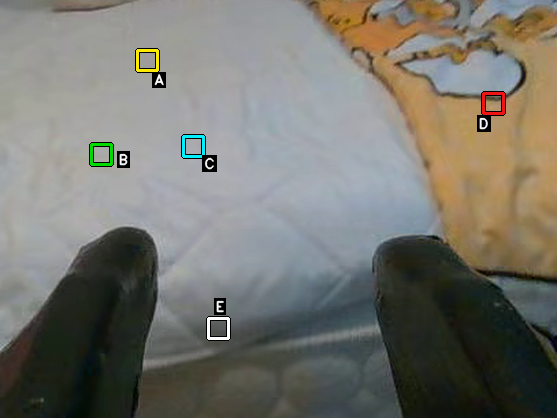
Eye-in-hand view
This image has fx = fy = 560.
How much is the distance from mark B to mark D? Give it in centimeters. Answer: 38.4 cm
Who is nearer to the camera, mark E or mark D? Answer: Mark E
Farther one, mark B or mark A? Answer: Mark A
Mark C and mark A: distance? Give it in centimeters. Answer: 29.3 cm
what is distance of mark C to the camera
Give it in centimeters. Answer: 53.9 cm
